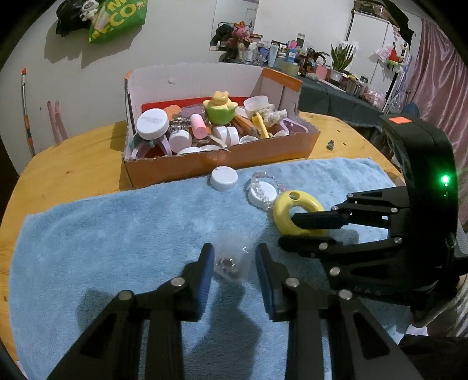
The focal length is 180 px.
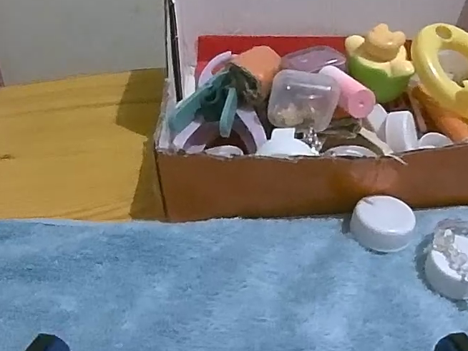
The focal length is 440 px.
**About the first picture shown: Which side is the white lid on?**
Left.

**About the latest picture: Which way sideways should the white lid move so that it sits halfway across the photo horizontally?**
Left.

